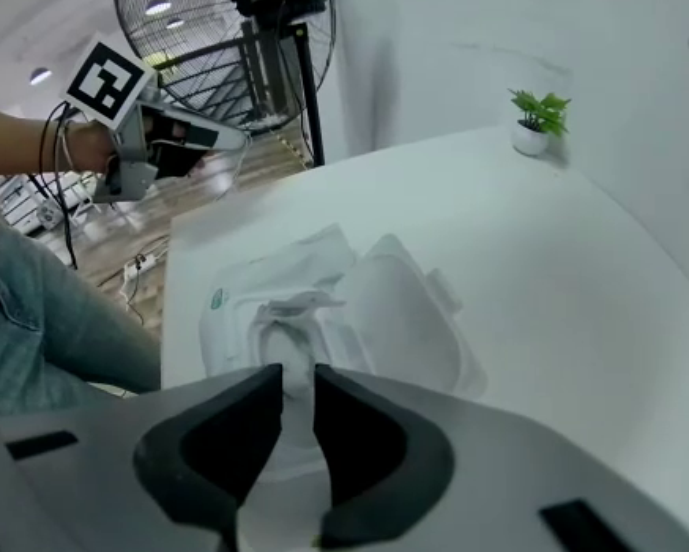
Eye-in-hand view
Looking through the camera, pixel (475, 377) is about 15 centimeters away.
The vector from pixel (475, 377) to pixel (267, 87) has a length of 278 centimeters.
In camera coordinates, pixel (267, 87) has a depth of 191 centimeters.
